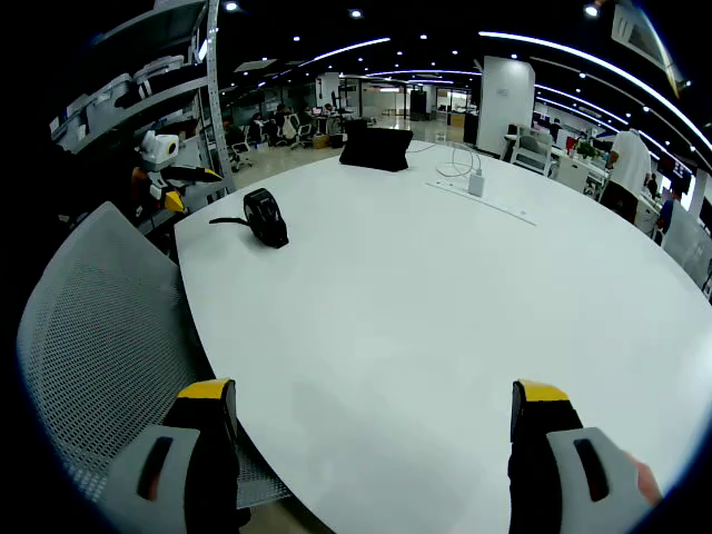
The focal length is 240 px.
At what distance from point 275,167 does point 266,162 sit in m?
0.58

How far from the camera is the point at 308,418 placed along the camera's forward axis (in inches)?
6.76

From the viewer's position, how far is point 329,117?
433.6cm

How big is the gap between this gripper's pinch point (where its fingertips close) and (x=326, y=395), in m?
0.09

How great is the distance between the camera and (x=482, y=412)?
165 millimetres

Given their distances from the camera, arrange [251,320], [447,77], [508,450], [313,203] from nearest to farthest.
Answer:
[508,450] → [251,320] → [313,203] → [447,77]

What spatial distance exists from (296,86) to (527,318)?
693.3 cm

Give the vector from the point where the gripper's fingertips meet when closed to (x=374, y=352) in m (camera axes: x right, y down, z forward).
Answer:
(0.004, 0.016, 0.097)

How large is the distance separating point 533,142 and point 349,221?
293.2 cm

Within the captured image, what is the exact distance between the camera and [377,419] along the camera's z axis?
0.560 ft

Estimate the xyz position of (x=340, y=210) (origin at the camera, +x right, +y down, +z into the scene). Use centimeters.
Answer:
(-4.9, -12.3, 45.6)

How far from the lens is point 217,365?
20.7 cm

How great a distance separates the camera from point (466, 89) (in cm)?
434.7

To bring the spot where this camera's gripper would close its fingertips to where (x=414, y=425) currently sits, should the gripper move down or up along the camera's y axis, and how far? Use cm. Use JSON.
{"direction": "down", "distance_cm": 6.5}

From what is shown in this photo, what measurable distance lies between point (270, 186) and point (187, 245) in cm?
30.7

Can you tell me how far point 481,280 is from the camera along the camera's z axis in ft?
0.95

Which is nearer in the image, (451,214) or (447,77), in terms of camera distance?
(451,214)

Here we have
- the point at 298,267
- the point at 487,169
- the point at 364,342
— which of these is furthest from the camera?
the point at 487,169

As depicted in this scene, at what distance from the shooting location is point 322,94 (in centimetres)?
489.9

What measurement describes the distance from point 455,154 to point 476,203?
1.790ft

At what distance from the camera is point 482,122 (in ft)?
13.99

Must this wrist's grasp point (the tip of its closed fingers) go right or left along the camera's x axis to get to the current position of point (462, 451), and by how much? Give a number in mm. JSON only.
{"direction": "right", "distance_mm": 75}

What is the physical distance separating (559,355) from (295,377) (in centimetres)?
28.9

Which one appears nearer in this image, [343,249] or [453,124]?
[343,249]

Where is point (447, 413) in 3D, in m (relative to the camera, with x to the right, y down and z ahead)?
(0.071, 0.121, 0.170)

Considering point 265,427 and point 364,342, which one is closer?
point 265,427

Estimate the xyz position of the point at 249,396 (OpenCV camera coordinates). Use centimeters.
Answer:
(-11.1, 11.8, 18.4)
